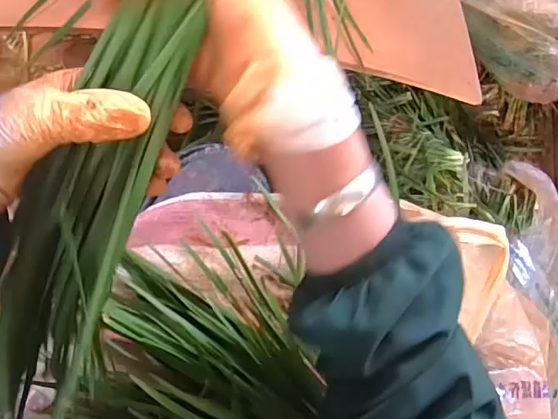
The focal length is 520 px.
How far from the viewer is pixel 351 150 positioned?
27.8 cm

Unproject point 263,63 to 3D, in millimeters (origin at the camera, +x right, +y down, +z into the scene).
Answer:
(-4, -70, 247)

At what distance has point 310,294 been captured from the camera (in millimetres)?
309

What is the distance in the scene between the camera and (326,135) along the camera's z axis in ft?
0.859

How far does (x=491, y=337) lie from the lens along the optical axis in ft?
1.927

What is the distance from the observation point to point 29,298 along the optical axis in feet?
0.901

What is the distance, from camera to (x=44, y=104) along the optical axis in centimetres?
23.2

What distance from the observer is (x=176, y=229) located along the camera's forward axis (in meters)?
0.454

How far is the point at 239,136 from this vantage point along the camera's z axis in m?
0.268

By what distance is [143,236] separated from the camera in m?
0.452
